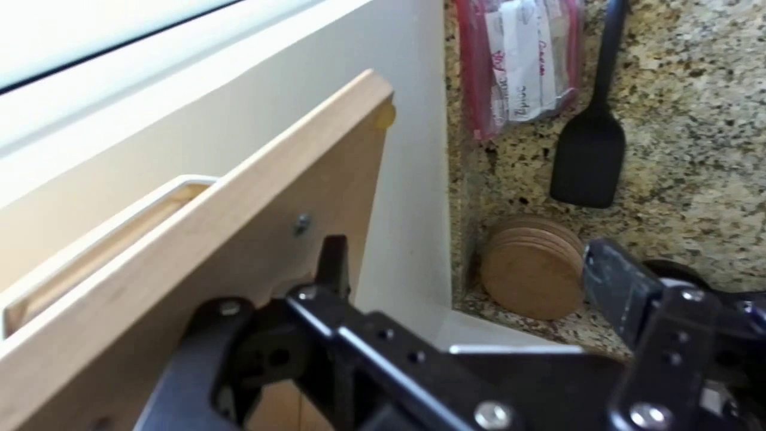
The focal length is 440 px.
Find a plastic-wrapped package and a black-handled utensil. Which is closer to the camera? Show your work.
Plastic-wrapped package: pixel (519, 33), depth ~ 54.5 cm
Black-handled utensil: pixel (591, 138), depth ~ 65.8 cm
Comparison: 54.5 < 65.8
Closer to the camera: plastic-wrapped package
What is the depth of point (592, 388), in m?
0.085
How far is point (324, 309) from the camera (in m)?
0.108
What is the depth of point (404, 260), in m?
0.616
